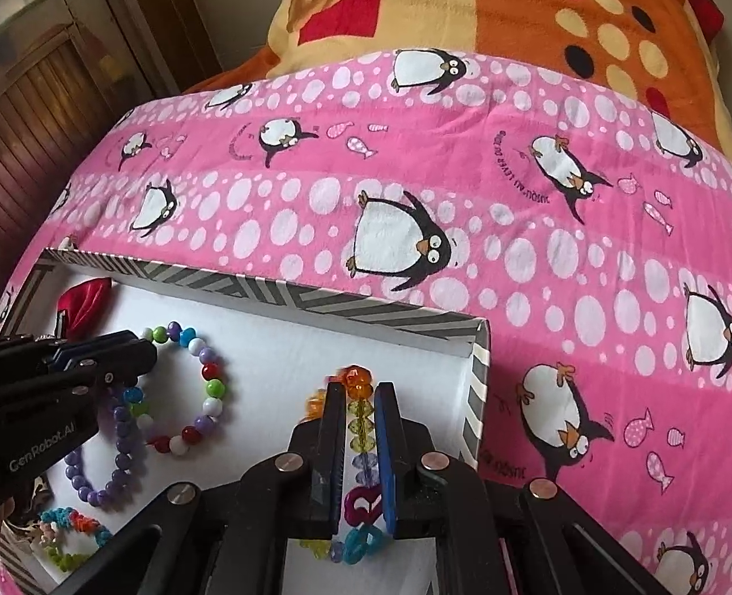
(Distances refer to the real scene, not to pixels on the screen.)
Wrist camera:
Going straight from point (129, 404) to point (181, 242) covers 4.4 in.
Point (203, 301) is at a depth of 7.1 in.
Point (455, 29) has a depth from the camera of 8.4 in.
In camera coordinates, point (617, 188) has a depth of 6.4 in.
